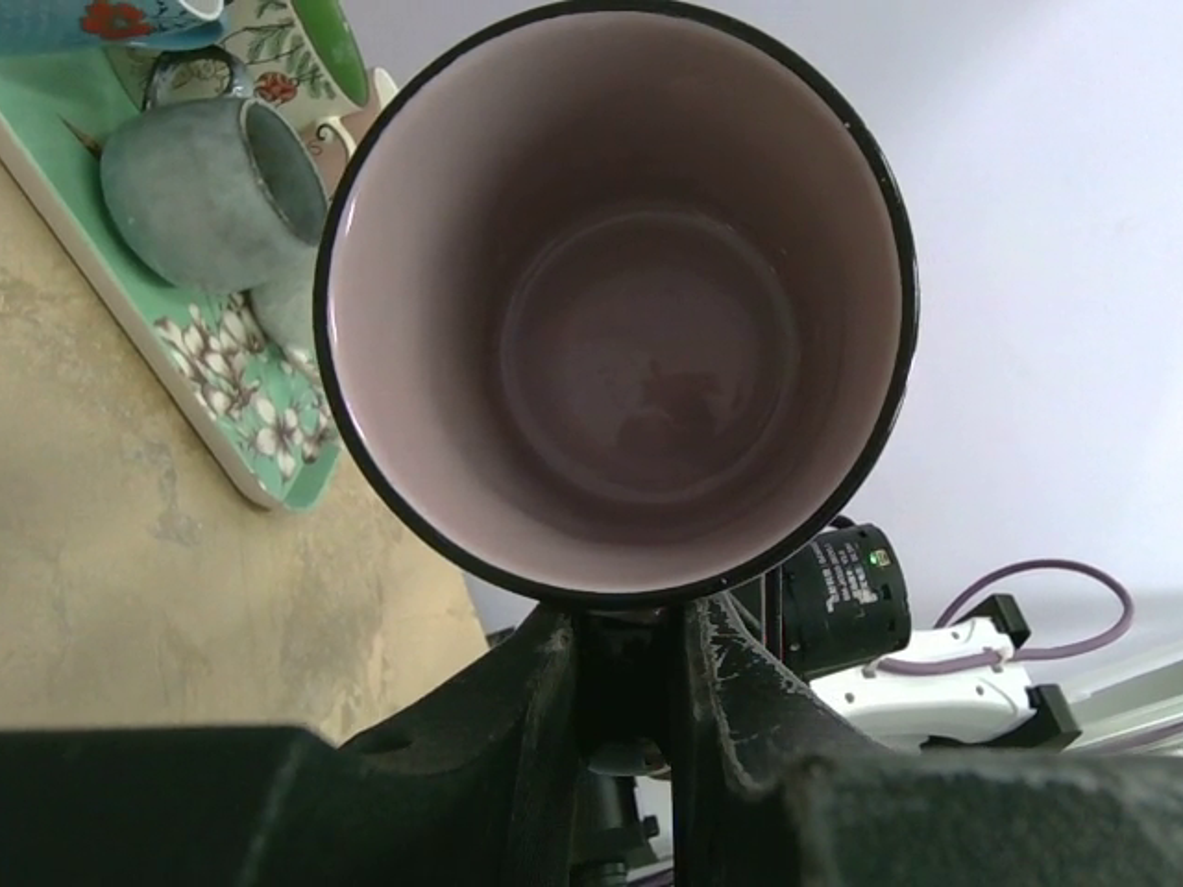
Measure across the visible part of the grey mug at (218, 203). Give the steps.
Physical size ≈ 13.4 cm
Opposite edges: (153, 72), (259, 284)
Apparent size = sqrt((259 - 153)^2 + (284 - 72)^2) = 237 px
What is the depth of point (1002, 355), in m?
0.824
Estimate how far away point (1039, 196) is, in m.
0.787
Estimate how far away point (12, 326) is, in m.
0.331
